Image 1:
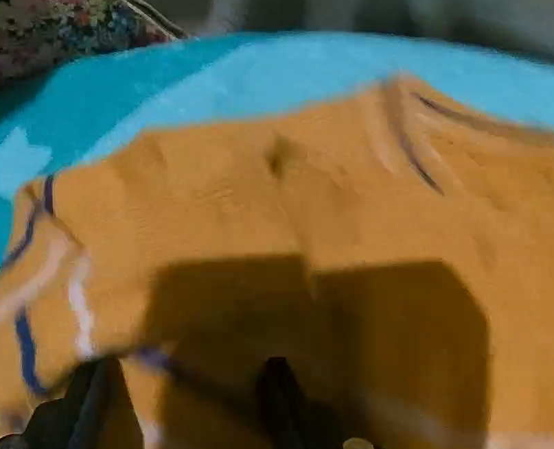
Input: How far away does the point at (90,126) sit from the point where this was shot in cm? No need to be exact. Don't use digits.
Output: twenty-one centimetres
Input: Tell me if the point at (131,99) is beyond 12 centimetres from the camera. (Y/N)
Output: Y
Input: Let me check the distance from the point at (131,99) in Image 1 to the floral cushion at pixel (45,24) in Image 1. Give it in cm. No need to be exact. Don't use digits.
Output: eight centimetres
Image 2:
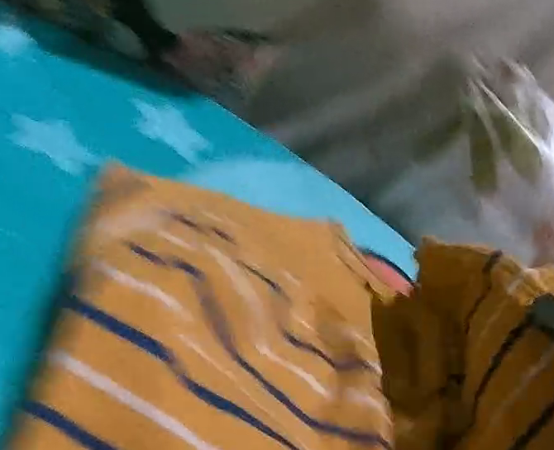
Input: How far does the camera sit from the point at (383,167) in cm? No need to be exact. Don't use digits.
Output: fifty-one centimetres
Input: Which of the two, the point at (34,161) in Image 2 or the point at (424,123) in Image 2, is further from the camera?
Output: the point at (424,123) in Image 2
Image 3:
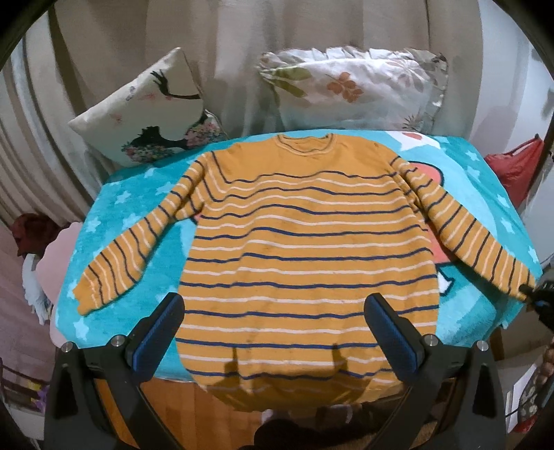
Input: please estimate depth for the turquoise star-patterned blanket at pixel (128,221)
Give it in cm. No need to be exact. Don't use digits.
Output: thirty-nine centimetres
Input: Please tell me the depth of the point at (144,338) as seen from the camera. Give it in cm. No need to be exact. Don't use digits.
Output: seven centimetres
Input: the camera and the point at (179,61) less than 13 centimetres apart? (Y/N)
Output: N
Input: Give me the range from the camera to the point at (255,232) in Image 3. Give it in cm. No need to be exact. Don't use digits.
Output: thirty-one centimetres
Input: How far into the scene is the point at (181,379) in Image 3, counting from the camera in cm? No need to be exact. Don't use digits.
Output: twenty-three centimetres
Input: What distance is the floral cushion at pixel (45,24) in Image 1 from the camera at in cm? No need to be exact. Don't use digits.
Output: twenty-one centimetres
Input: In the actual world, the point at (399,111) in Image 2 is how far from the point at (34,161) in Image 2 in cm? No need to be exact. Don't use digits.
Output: thirty-four centimetres
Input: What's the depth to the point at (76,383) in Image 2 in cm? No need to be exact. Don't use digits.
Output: seventeen centimetres
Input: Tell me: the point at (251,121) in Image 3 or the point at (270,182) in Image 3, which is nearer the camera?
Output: the point at (270,182) in Image 3
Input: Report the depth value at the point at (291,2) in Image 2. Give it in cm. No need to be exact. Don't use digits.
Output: thirty-five centimetres
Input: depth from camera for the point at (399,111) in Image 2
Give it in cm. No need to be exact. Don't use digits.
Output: forty-eight centimetres
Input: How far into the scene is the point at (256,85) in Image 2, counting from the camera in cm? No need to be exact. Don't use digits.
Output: forty-seven centimetres
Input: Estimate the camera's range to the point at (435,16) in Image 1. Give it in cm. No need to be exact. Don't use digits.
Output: twenty centimetres
